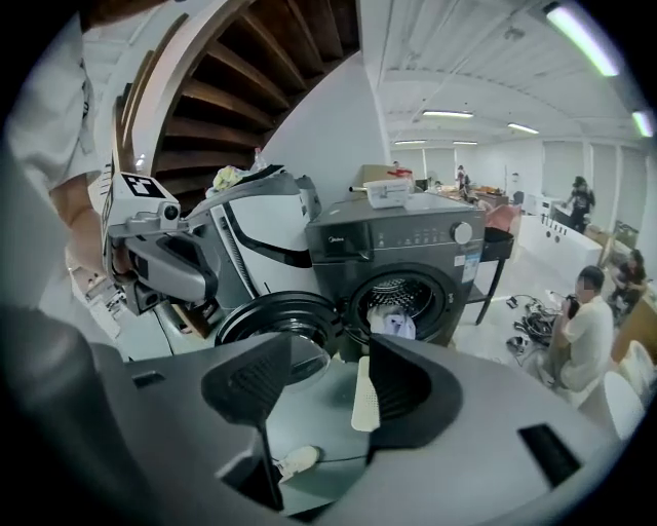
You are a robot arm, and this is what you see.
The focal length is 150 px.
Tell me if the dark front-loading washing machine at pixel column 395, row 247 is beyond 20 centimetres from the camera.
Yes
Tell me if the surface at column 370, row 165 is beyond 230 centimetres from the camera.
No
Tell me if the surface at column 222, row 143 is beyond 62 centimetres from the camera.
Yes
